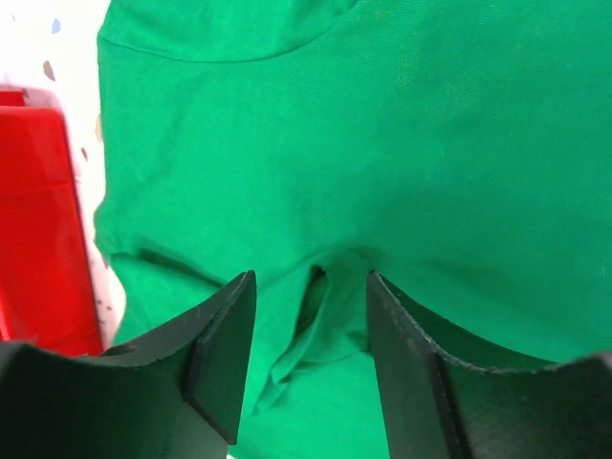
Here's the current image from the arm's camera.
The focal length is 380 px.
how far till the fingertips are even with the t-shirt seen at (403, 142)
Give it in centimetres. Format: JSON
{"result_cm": 4.4}
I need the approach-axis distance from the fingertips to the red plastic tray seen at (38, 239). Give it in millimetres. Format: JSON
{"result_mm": 109}
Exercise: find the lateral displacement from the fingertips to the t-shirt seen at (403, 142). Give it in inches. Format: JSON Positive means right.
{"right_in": 1.5}
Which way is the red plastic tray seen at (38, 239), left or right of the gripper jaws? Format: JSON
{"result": "left"}
